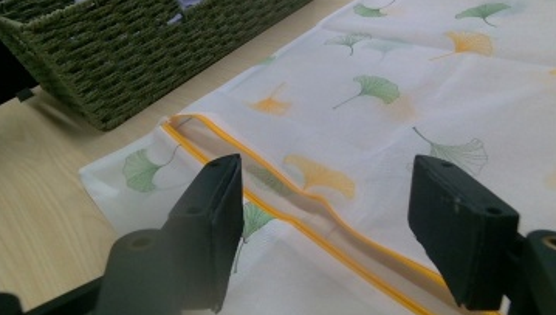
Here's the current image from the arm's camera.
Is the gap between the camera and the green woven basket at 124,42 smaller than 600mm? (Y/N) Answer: Y
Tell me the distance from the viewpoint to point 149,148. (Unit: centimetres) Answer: approximately 33.0cm
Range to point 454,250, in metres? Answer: approximately 0.074m
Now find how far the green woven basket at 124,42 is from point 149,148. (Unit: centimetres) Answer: approximately 12.4cm
